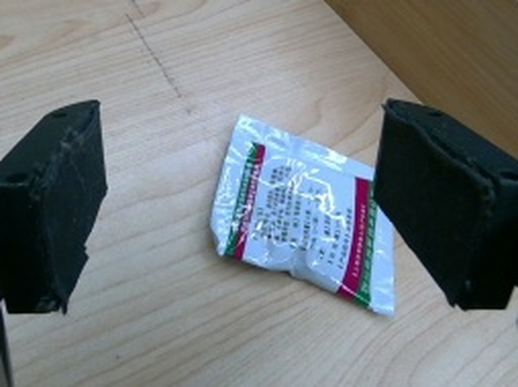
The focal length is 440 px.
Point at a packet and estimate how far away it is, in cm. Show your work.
Location: (300, 223)
Opposite edges: (222, 181), (392, 244)
Apparent size = √((392 − 222)² + (244 − 181)²) = 181 px
Actual size ≈ 7.9 cm
Distance from the camera = focal length × actual size / apparent size = 440 × 7.9 / 181 = 19.2 cm
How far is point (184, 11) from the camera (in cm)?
25.4
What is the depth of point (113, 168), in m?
0.189
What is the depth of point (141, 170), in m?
0.191
